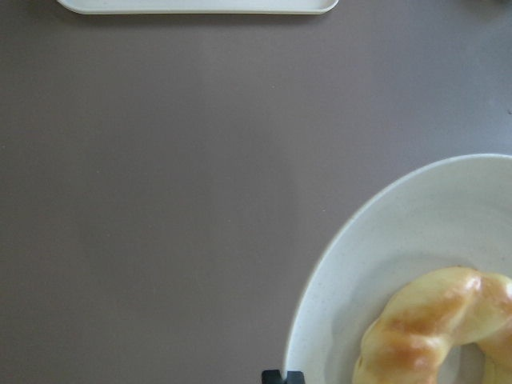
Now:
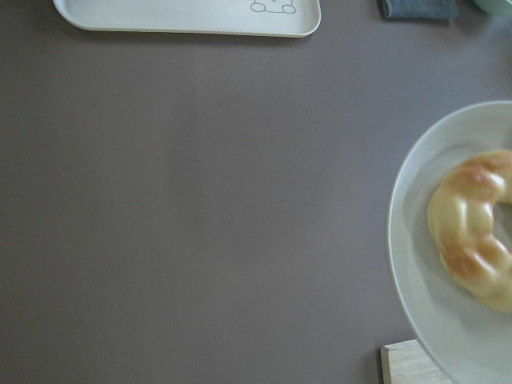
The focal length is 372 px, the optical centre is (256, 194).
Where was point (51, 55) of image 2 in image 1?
[45, 44]
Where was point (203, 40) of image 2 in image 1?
[211, 20]
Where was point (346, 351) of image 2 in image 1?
hidden
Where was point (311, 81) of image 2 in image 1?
[330, 62]
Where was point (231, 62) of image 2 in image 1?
[243, 44]
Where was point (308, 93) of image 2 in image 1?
[327, 75]
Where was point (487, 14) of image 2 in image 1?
out of view
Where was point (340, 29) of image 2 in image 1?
[359, 2]
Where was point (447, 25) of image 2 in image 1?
out of view
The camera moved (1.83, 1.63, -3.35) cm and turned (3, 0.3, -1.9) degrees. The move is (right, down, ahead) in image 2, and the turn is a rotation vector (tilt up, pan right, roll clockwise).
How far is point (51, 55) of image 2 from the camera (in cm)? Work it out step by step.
In image 1: (45, 44)
Lens distortion: small
With the camera's turn undone = (45, 44) rotated by (-3, -0.3, 1.9) degrees = (51, 59)
Shift in y = 59 - 55 = 4 px, too small to triangulate
Estimated depth ≈ 37.7 cm
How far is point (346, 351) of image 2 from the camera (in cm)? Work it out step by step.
In image 1: hidden, so can't triangulate
Estimated depth ≈ 43.4 cm
